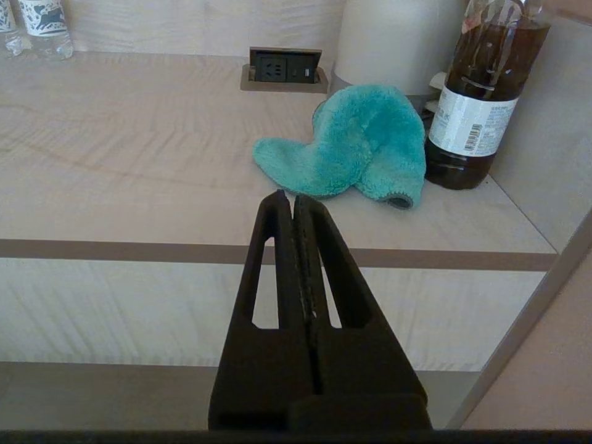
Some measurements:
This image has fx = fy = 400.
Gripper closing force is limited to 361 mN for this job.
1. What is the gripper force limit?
361 mN
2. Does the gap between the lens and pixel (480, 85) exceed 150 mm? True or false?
true
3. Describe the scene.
A black gripper points toward a light wood-look surface with a crumpled teal fluffy cloth on it. Behind and beside the cloth are a white cylindrical object and a bottle of dark liquid with a white label. A pop-up power outlet is set into the surface, and clear bottles are partly visible at the upper left.
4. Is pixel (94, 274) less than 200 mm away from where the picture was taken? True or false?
false
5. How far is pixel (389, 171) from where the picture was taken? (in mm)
Looks like 354 mm.
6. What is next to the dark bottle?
A teal fluffy cloth is next to the bottle, on its left.
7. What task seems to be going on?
Reaching for a cloth, perhaps to pick it up
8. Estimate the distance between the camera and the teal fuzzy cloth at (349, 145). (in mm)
The teal fuzzy cloth at (349, 145) sits about 355 mm away.
